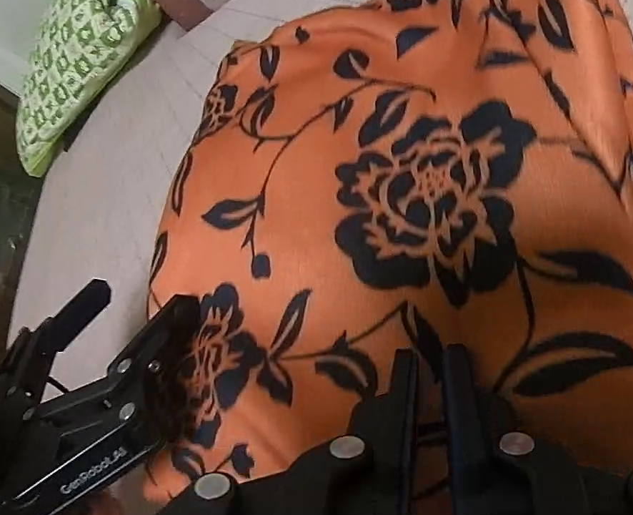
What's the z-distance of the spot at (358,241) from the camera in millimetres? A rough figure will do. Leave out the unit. 145
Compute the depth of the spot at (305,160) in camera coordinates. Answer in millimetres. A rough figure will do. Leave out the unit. 171
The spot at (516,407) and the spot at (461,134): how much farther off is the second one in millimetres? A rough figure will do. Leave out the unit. 39
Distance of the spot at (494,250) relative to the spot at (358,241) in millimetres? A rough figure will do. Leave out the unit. 51
